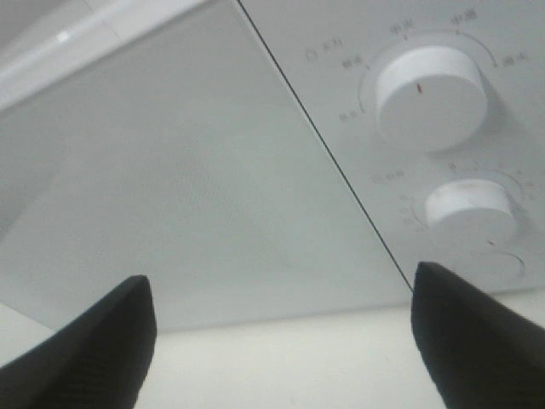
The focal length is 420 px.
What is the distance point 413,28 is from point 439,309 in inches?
3.68

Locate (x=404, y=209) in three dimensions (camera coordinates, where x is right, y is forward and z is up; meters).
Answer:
(0.065, 0.213, -0.010)

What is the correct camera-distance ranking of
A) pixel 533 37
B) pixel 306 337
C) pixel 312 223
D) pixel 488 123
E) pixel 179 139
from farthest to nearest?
pixel 306 337, pixel 312 223, pixel 179 139, pixel 488 123, pixel 533 37

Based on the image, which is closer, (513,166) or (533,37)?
(533,37)

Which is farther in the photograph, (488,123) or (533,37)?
(488,123)

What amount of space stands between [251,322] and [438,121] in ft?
0.759

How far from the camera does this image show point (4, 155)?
0.221m

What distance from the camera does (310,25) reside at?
0.149 m

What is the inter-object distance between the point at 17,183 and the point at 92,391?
0.184 metres

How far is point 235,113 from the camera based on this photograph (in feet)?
0.600

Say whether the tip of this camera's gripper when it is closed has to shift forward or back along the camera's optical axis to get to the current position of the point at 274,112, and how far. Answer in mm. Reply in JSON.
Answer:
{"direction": "forward", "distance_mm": 59}

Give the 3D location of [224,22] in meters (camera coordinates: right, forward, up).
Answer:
(-0.017, 0.152, 0.059)

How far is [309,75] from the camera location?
0.164m

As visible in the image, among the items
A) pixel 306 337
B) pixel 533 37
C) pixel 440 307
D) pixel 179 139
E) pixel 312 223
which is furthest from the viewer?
pixel 306 337

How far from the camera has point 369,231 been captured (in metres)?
0.233

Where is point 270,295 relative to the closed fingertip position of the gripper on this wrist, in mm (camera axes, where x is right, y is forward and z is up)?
(-2, 186, -45)

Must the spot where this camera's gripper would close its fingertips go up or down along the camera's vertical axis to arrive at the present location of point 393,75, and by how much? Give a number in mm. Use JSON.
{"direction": "up", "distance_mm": 70}

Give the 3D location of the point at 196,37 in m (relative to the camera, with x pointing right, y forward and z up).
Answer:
(-0.028, 0.158, 0.056)

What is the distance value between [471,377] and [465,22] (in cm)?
10.9

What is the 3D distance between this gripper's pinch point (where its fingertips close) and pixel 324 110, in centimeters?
8.6

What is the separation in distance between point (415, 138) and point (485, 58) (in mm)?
35

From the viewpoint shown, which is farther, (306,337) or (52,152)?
(306,337)

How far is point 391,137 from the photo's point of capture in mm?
162

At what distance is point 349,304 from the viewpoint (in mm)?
300

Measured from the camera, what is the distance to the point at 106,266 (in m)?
0.298

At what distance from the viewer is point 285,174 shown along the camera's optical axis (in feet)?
0.681

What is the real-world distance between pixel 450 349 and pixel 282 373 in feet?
0.712
